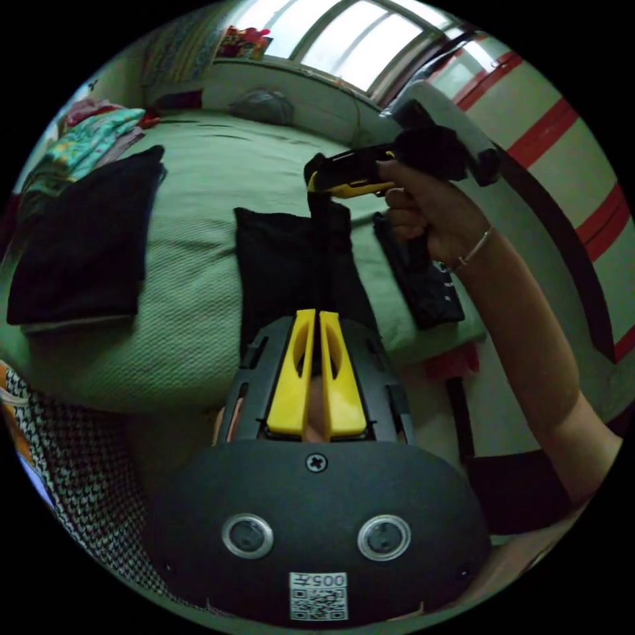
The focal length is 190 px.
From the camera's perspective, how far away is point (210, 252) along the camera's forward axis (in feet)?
1.488

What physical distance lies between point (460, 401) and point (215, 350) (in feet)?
8.168

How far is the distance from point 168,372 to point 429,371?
6.710ft

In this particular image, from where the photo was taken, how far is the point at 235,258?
490 millimetres

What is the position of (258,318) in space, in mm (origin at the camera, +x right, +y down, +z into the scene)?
(-159, -10, 457)

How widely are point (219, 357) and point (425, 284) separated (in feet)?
2.597

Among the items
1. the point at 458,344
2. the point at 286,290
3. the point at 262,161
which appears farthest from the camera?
the point at 458,344

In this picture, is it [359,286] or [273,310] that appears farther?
[359,286]

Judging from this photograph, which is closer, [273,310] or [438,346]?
[273,310]

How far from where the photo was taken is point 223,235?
18.99 inches

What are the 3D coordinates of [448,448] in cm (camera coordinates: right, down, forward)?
(149.2, 146.8, 156.9)

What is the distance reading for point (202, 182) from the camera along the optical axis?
1.642ft

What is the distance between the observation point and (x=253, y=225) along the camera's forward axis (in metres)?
0.534

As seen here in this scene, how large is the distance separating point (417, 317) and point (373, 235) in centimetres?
44.1

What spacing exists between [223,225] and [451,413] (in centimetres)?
266.8

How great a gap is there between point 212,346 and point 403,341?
0.649m

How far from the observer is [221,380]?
1.303 ft

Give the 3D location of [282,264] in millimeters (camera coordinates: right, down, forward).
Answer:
(-116, -175, 538)

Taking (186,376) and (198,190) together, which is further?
(198,190)

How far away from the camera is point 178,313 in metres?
0.374

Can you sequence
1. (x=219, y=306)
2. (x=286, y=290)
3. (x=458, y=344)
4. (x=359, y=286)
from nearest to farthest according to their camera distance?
(x=219, y=306) < (x=286, y=290) < (x=359, y=286) < (x=458, y=344)

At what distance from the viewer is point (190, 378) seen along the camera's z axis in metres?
0.363

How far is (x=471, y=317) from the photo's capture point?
108.3 cm
